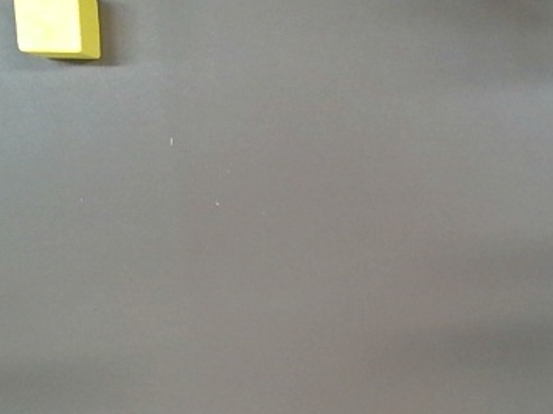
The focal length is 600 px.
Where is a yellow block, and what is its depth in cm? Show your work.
Position in the image: (55, 13)
Edge pixels: (16, 20), (98, 20)
Size in pixels = 98 − 16 = 82 px
Actual size ≈ 6.2 cm
Depth = focal length × actual size / size in pixels = 600 × 6.2 / 82 = 45.4 cm
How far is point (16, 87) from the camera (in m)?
0.516
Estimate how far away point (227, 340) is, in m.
0.574
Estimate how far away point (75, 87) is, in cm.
51.7
